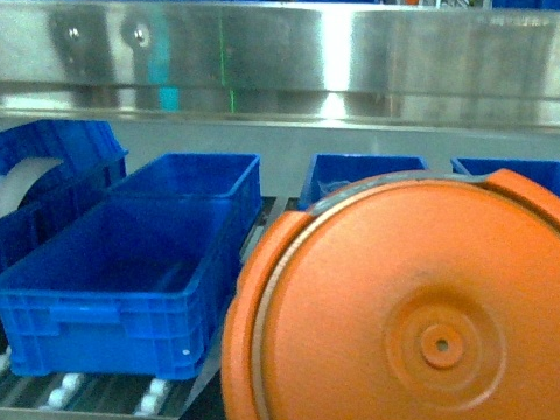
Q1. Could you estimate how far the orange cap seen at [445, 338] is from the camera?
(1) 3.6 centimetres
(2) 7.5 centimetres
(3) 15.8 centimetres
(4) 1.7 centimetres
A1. (2) 7.5 centimetres

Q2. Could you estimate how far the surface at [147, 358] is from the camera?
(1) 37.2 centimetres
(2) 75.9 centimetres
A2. (2) 75.9 centimetres

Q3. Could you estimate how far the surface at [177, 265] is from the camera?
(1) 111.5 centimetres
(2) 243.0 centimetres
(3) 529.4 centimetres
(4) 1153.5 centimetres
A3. (1) 111.5 centimetres

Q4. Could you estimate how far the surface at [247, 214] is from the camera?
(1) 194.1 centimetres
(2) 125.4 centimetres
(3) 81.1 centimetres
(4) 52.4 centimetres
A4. (2) 125.4 centimetres

